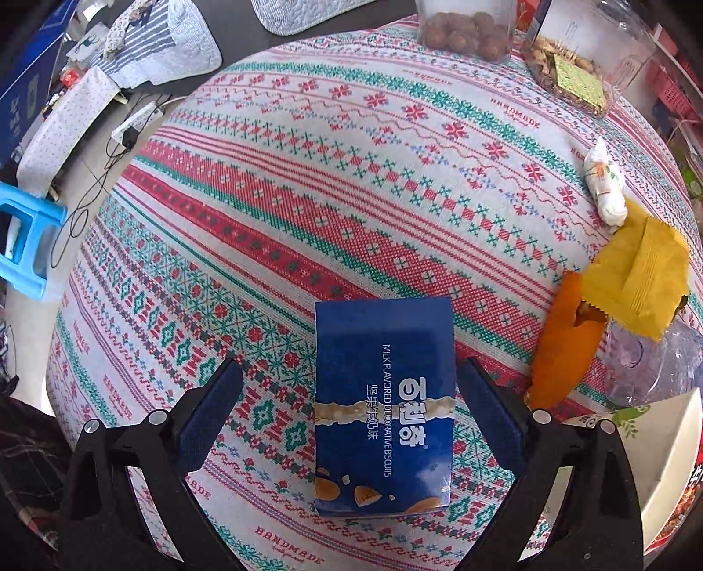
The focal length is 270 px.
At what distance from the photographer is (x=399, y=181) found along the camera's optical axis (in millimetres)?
137

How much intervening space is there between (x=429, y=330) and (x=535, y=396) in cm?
6.3

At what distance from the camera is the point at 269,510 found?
9.9 cm

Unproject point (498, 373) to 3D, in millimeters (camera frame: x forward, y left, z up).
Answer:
(111, -70, -41)

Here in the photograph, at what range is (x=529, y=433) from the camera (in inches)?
2.37

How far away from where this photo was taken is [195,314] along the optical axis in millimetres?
127

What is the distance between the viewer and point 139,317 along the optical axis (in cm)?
13.0

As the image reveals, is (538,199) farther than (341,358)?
Yes

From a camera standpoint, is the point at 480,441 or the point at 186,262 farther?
the point at 186,262

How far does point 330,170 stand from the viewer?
142 mm

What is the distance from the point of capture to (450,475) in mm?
85

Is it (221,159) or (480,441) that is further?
(221,159)

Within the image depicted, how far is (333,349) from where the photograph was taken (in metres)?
0.102

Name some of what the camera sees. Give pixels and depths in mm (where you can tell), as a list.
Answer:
- white wrapped packet (606,185)
- blue biscuit box (382,413): 93 mm
- crumpled clear plastic bottle (650,365)
- blue stool (27,246)
- orange peel (563,347): 94 mm
- white carton (659,453)

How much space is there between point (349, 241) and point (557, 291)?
11.4 cm

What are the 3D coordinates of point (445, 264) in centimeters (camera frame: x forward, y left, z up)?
(12.6, -4.5, 1.1)

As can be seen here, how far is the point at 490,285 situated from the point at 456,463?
8.8cm
